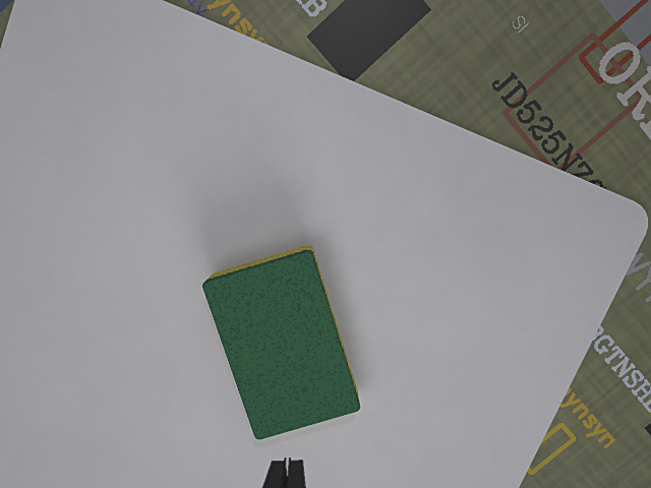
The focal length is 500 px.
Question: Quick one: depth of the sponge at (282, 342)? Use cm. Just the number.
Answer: 29.9

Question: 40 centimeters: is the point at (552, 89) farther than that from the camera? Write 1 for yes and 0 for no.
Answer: 0

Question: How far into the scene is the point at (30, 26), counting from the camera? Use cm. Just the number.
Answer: 29.6

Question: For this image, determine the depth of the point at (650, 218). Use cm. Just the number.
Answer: 32.0

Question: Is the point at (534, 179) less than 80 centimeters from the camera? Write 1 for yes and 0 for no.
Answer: 1

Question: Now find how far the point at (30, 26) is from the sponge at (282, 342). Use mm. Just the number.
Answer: 239

